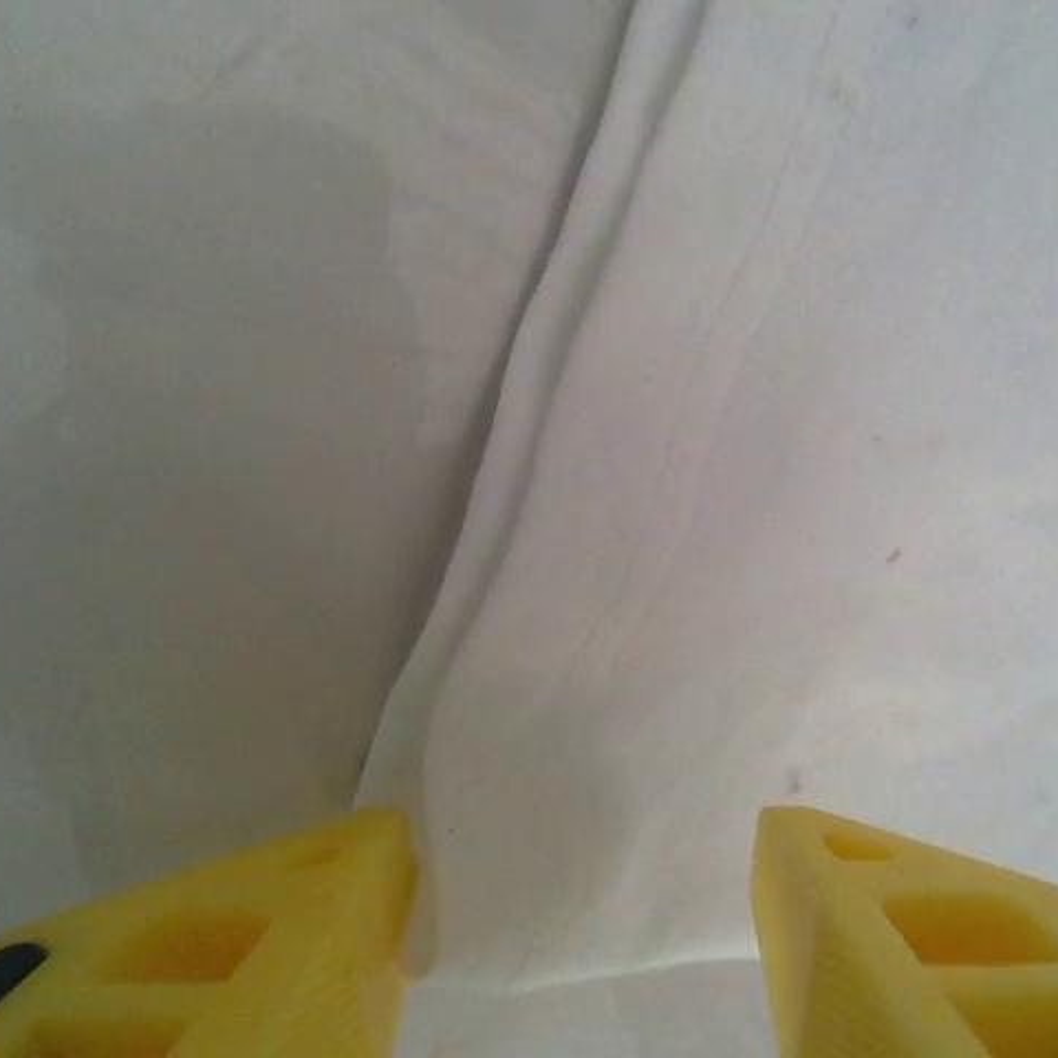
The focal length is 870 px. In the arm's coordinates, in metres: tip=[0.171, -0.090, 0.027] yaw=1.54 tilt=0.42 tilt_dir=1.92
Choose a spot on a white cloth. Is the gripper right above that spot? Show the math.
White cloth: pixel (869, 519)
Spot straight below the gripper: (547, 794)
Error right in the image ≈ 0.043 m
Error up in the image ≈ 0.029 m
Image right, in the arm's axes = (cos(yaw), sin(yaw)) = (cos(1.54), sin(1.54)) = (0.031, 1.000)
Image up, in the arm's axes = (-sin(yaw), cos(yaw)) = (-1.000, 0.031)
Move = error right × image right + error up × image up = 0.043 × (0.031, 1.000) + 0.029 × (-1.000, 0.031) = (-0.028, 0.044) m
Target = tip + move = (0.171, -0.090) + (-0.028, 0.044) = (0.143, -0.046) m
Distance to move = √((-0.028)² + 0.044²) = 0.052 m
Lined up (within 0.02 m)? 0.052 ≥ 0.02, so no
